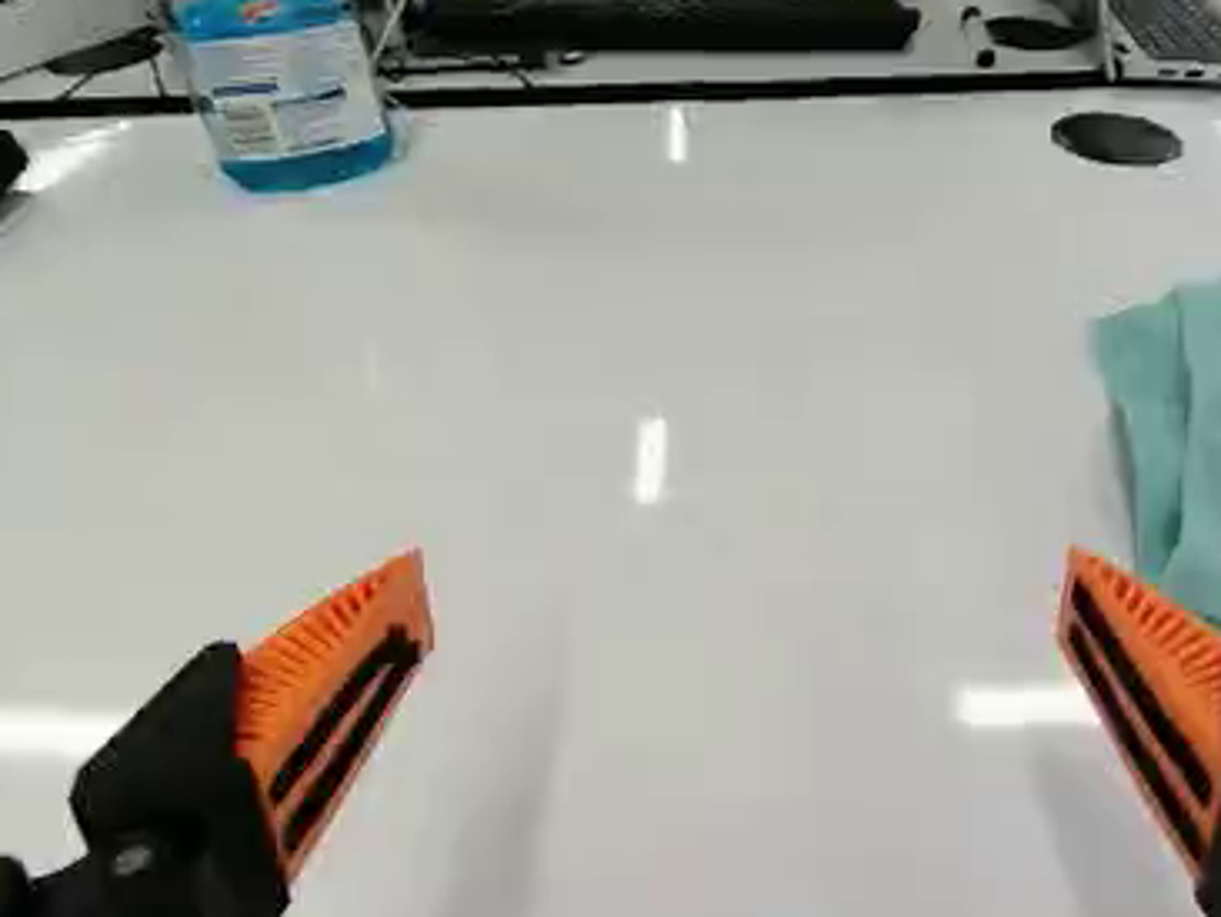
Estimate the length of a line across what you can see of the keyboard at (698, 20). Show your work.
True size ≈ 44.2 cm
Edges: (408, 20), (919, 20)
Size in pixels = 919 − 408 = 511 px
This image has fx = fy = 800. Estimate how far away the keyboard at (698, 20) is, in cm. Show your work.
Distance from the camera = focal length × true size / size in pixels = 800 × 44.2 / 511 = 69.2 cm
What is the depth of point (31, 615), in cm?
26.6
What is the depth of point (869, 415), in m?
0.353
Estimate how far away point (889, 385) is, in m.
0.370
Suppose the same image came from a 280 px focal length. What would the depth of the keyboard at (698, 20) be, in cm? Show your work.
Distance from the camera = focal length × true size / size in pixels = 280 × 44.2 / 511 = 24.2 cm
